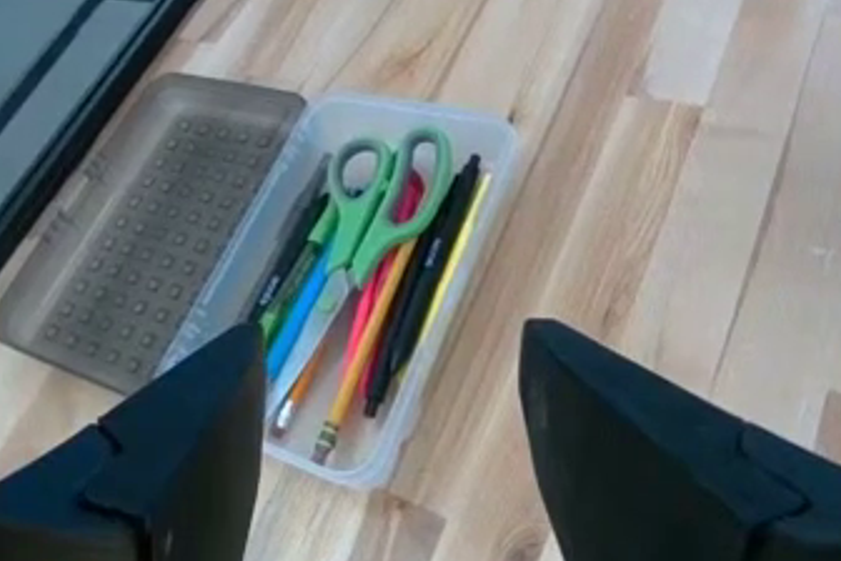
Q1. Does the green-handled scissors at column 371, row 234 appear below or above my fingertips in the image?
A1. above

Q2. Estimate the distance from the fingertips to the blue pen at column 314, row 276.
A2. 344 millimeters

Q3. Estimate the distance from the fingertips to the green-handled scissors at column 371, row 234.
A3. 339 millimeters

